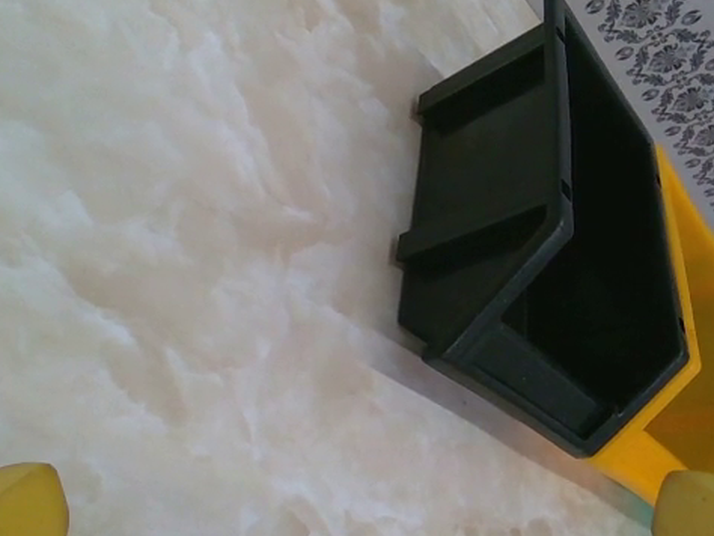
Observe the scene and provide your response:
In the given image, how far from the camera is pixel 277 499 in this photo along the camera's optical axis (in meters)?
0.178

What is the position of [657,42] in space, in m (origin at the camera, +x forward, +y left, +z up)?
(0.520, -0.263, 0.197)

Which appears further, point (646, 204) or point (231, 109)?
point (646, 204)

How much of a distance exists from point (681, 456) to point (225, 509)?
299 millimetres

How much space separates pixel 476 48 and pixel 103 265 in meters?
0.310

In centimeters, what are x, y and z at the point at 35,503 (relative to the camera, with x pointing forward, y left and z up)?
(8.6, 4.7, -3.5)

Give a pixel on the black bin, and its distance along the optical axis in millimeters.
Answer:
[485,204], 230 millimeters

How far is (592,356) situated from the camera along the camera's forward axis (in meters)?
0.288

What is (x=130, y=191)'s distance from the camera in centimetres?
17.2

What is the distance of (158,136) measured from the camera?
185 millimetres

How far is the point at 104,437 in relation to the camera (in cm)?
14.6

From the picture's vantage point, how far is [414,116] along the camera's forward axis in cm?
30.5

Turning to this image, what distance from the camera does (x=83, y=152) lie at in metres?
0.165

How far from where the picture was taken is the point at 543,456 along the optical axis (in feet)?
0.997

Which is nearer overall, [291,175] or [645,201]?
[291,175]

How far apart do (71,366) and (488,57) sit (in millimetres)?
228

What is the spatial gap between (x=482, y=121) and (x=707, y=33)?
1.193ft

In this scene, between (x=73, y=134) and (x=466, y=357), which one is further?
(x=466, y=357)
